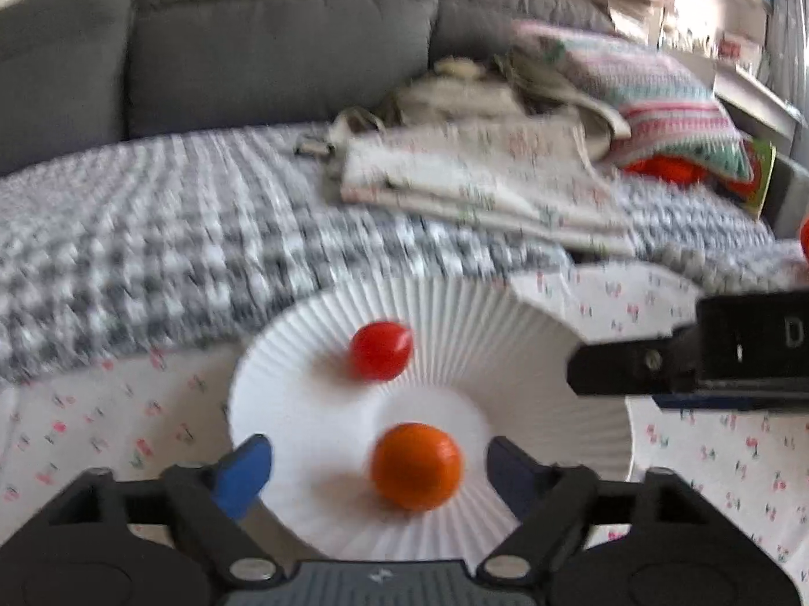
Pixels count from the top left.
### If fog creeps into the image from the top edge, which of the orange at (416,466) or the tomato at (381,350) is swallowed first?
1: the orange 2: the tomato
2

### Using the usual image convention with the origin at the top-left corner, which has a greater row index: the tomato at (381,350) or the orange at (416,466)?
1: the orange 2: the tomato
1

